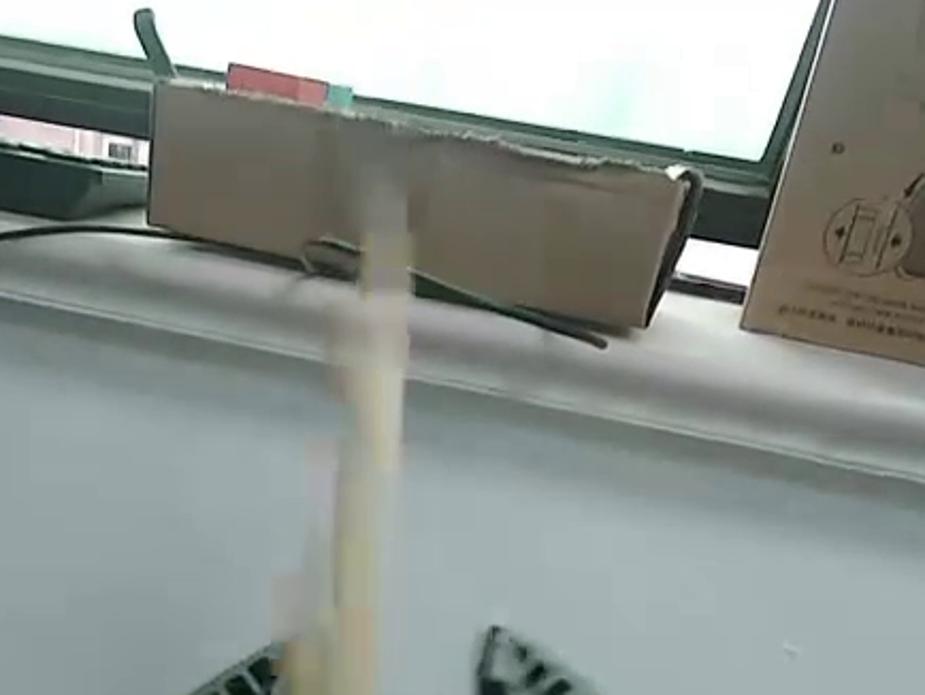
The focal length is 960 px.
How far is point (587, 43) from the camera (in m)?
0.639
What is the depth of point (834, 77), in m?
0.345
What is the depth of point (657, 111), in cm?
64.9
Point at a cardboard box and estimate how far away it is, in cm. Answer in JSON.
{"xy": [565, 235], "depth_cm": 30.2}
